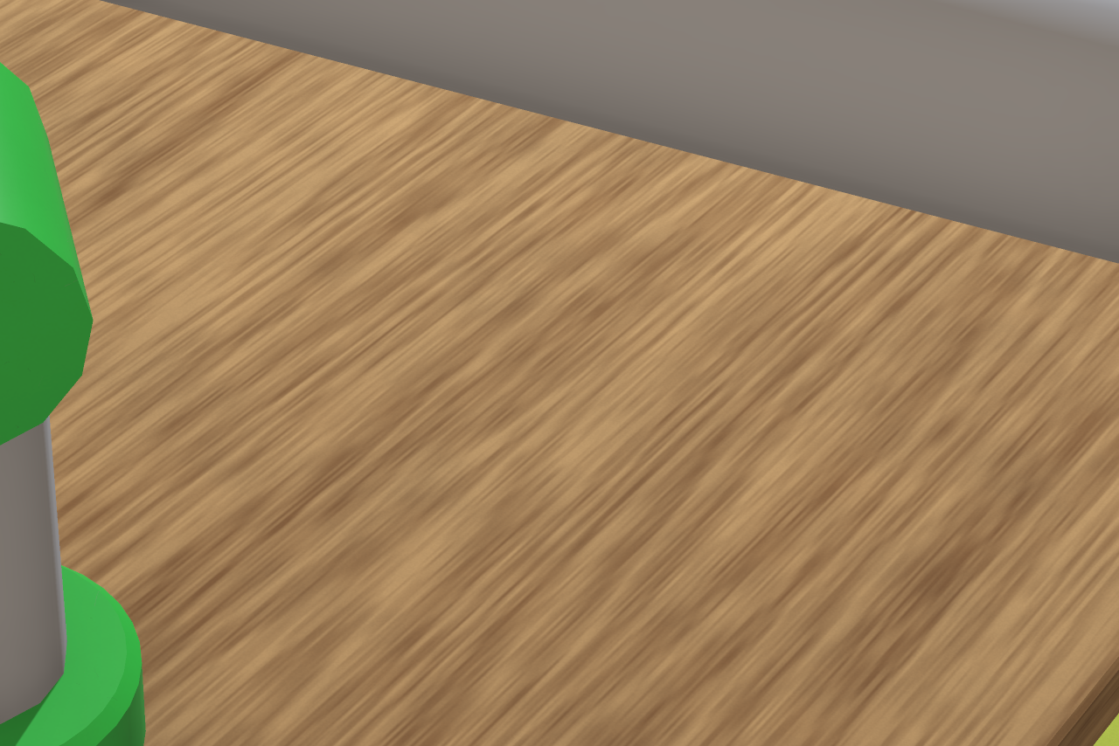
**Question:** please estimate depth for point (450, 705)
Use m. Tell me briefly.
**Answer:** 0.863 m or so.

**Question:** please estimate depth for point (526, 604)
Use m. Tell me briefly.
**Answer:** 0.899 m or so.

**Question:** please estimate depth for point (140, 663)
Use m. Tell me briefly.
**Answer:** 0.826 m or so.

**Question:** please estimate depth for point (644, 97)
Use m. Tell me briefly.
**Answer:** 0.604 m or so.

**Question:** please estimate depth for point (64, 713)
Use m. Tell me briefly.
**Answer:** 0.804 m or so.

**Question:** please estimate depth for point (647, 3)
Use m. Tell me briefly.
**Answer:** 0.594 m or so.

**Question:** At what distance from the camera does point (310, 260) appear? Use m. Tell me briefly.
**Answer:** Looks like 1.033 m.

